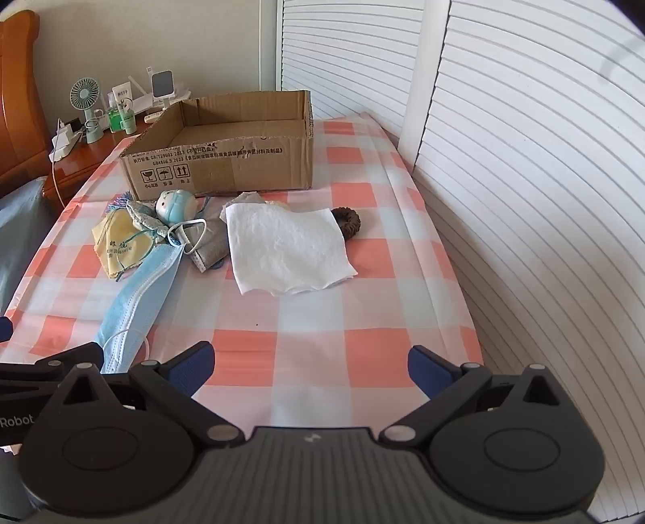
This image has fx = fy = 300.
Query: Find the depth of the white tissue. Roughly is fine.
Result: 28 centimeters
Query: Checking: how far is the cardboard box from my camera right now? Roughly is fine.
Result: 32 centimeters
Query: I need the actual distance from the white tissue located at (281, 250) to the cardboard box located at (222, 144), not the on-screen one. Roughly is fine.
Result: 15 centimeters
Query: Let's figure out how wide the white tissue is. Roughly is fine.
Result: 11 centimeters
